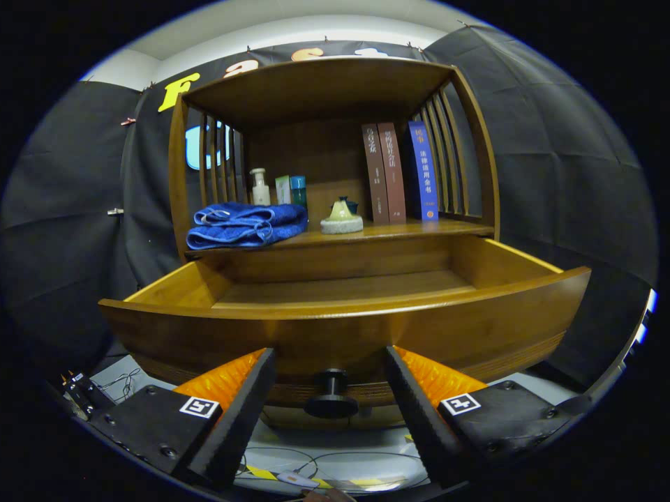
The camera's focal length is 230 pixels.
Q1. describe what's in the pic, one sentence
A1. A two-fingered gripper faces a wooden cabinet with an empty pulled-out drawer and a shelf holding a blue cloth, small bottles and some books, with black fabric hung around it.

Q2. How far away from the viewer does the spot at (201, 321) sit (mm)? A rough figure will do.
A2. The camera sees the spot at (201, 321) at a depth of 126 millimeters.

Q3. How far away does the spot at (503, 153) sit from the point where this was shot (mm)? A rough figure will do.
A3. Relative to the camera, the spot at (503, 153) sits at a depth of 666 millimeters.

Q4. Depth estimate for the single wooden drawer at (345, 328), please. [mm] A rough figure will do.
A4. Relative to the camera, the single wooden drawer at (345, 328) sits at a depth of 126 millimeters.

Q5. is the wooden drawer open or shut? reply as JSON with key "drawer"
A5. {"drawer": "open"}

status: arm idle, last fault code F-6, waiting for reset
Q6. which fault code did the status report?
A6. The last fault code reported was F-6.

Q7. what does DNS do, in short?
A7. Translates domain names to IP addresses

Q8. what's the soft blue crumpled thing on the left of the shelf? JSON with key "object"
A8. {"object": "cloth"}

